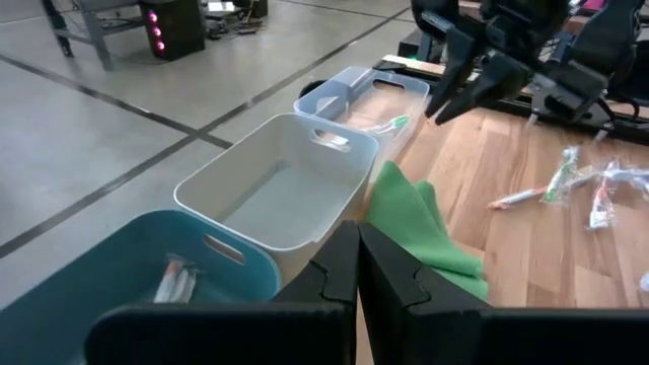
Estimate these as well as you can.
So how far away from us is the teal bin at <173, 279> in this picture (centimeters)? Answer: 29.7
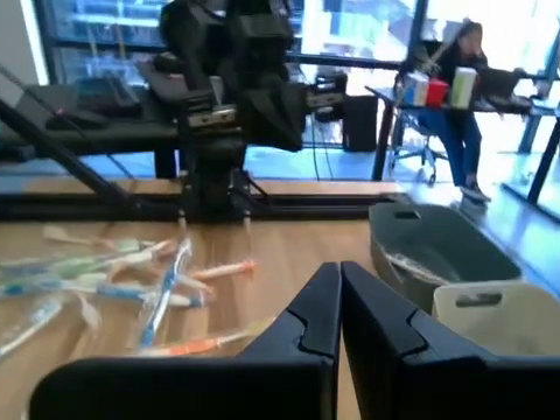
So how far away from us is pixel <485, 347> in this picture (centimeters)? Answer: 41.8
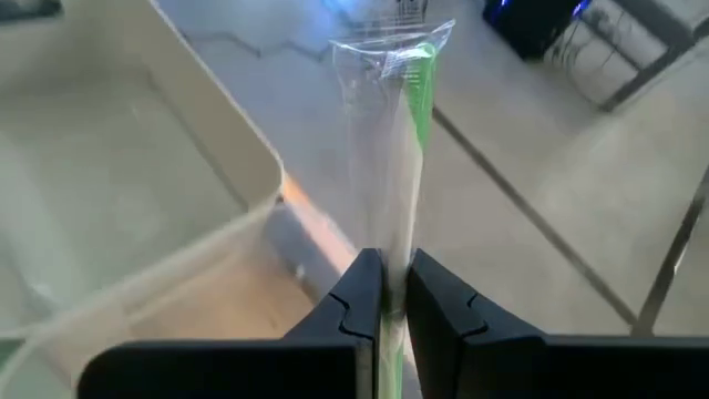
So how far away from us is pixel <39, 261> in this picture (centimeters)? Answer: 20.1
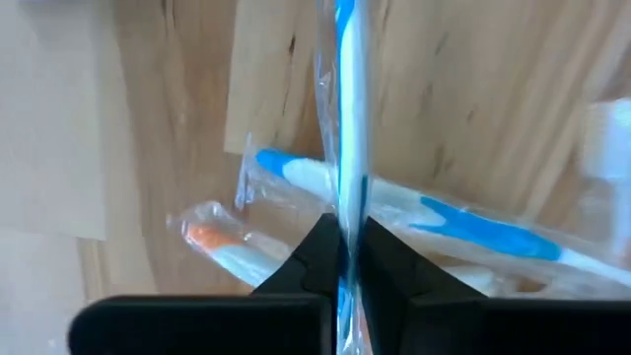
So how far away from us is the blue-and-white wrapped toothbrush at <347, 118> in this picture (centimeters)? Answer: 10.7
